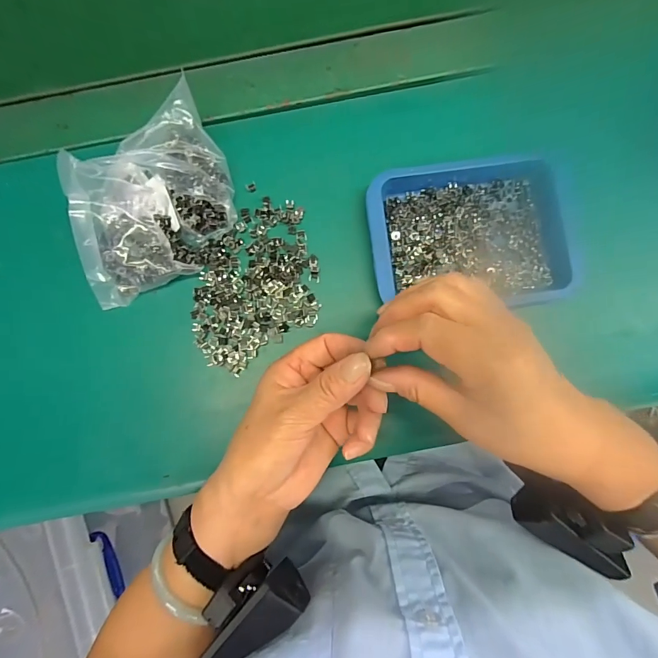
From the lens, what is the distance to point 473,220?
31.3cm

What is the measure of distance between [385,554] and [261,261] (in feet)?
0.769

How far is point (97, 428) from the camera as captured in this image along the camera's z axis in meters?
0.899

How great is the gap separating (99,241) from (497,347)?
28.4 centimetres

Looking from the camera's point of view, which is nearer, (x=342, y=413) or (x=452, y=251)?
(x=342, y=413)

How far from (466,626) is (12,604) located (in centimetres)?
80.6

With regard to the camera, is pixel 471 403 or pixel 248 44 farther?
pixel 248 44

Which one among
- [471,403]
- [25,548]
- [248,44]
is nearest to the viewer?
[471,403]

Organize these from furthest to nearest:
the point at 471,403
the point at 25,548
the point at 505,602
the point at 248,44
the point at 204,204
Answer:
the point at 25,548
the point at 248,44
the point at 204,204
the point at 505,602
the point at 471,403

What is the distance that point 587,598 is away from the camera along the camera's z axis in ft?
0.697

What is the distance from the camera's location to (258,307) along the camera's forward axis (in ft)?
1.027

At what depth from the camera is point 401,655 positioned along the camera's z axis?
18.7 centimetres

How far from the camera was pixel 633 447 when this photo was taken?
20.7 centimetres

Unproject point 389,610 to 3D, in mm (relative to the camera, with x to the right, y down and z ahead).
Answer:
(34, 158, 215)

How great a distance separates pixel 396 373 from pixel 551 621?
156mm

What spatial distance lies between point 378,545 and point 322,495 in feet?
0.463

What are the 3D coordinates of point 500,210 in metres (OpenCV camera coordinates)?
(0.141, -0.098, 0.315)

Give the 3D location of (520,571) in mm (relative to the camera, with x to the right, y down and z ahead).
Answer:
(119, 151, 238)

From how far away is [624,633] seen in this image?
19.3 cm

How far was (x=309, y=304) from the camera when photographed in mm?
312

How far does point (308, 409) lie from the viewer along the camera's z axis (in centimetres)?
21.8

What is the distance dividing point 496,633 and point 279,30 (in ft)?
1.640
